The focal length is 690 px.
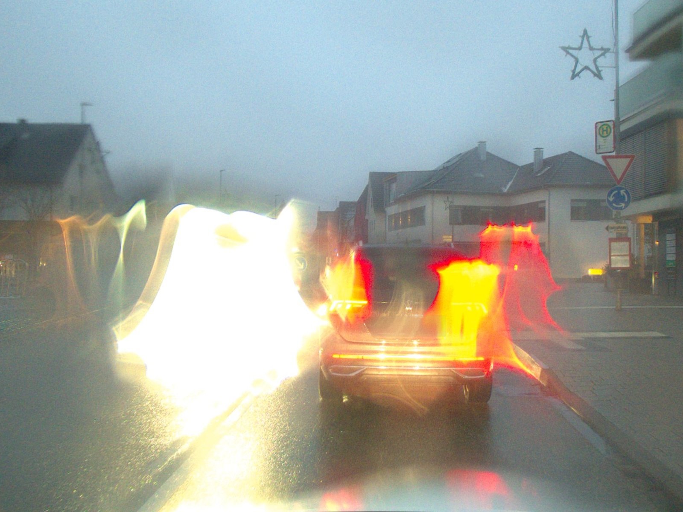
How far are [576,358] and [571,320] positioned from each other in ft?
17.8

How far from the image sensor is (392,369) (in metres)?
6.37

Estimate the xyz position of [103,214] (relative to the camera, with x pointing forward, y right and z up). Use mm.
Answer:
(67949, -23089, 3865)

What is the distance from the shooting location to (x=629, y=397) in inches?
282

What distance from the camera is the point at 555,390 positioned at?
7.97 meters

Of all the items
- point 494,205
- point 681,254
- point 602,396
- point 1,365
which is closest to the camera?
point 602,396

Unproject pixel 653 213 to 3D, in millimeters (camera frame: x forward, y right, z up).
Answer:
(25647, 11842, 1541)

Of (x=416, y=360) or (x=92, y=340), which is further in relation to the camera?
(x=92, y=340)

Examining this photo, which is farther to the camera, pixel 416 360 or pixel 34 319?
pixel 34 319

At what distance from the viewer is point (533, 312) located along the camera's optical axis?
16.1 metres

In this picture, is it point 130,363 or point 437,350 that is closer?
point 437,350

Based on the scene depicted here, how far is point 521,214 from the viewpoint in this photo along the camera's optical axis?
203ft

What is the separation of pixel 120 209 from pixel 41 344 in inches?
2610

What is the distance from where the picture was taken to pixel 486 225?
63.8 m

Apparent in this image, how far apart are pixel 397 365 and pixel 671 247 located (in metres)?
20.9

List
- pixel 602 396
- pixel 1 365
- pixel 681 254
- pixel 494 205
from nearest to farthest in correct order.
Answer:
pixel 602 396
pixel 1 365
pixel 681 254
pixel 494 205

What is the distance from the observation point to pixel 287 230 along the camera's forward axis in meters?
19.5

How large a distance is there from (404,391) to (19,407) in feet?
11.9

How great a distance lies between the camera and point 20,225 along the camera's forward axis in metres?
59.1

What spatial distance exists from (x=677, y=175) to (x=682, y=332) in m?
13.0

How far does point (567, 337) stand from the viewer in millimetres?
11367

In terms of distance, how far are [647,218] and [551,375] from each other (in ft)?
68.7

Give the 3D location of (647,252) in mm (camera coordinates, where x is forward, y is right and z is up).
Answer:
(26890, 12158, 116)
